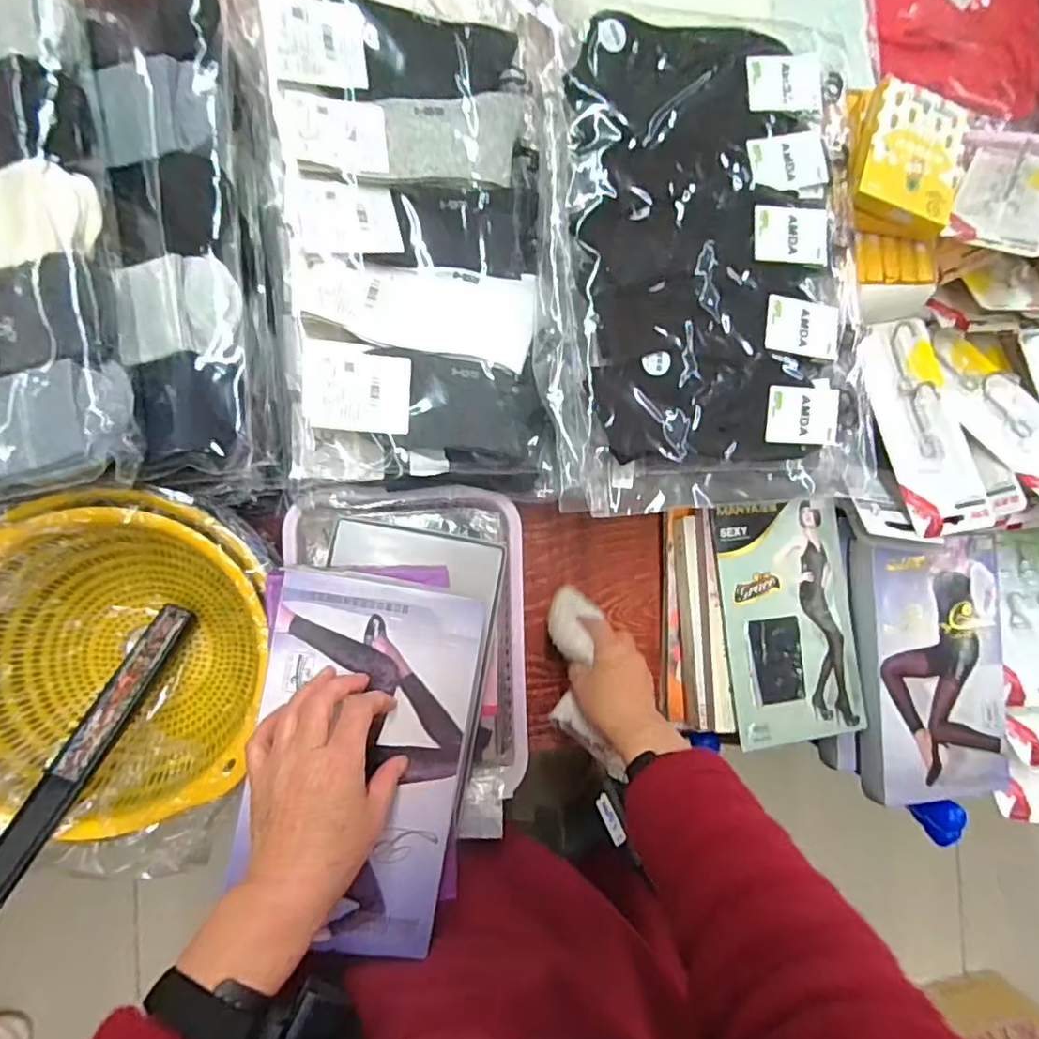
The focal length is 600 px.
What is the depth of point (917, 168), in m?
0.568
